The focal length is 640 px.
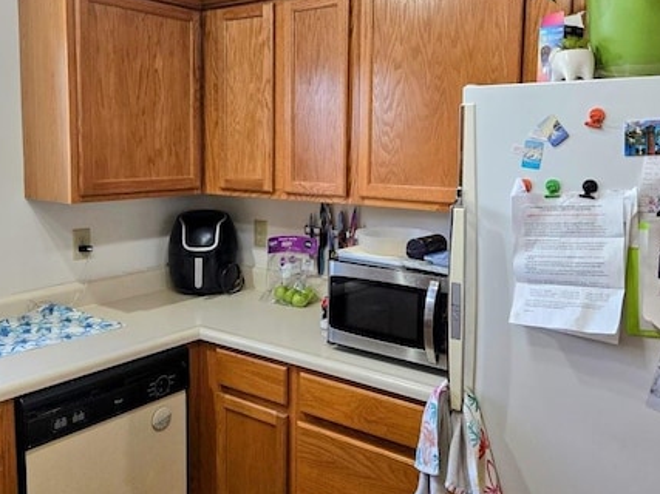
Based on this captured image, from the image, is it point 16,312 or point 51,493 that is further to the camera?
point 16,312

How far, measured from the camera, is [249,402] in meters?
2.15

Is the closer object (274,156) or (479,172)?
(479,172)

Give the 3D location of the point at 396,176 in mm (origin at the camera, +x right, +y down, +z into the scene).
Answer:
(214, -229, 2089)

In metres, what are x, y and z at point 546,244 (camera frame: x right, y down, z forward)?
(0.44, -0.01, 1.33)

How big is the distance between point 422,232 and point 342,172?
0.36 m

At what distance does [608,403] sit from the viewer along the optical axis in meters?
1.32

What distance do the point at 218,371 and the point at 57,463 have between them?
0.58 meters

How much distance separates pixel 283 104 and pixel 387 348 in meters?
0.98

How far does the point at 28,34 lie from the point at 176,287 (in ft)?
3.74

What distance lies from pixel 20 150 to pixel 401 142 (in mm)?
1355

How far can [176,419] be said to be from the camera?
2.19 m

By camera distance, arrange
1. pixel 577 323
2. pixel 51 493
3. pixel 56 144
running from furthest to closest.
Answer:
1. pixel 56 144
2. pixel 51 493
3. pixel 577 323

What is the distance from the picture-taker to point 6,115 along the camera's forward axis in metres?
2.21

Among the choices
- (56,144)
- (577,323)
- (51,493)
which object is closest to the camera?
(577,323)

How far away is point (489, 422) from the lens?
148 cm

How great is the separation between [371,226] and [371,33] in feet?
2.43

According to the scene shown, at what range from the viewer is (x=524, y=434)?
143 centimetres

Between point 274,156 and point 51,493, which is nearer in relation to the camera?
point 51,493

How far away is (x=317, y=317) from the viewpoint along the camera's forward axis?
7.88 feet

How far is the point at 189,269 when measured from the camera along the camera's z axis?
105 inches

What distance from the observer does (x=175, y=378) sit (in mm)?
2160

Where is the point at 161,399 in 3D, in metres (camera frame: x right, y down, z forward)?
(-0.55, 0.50, 2.12)
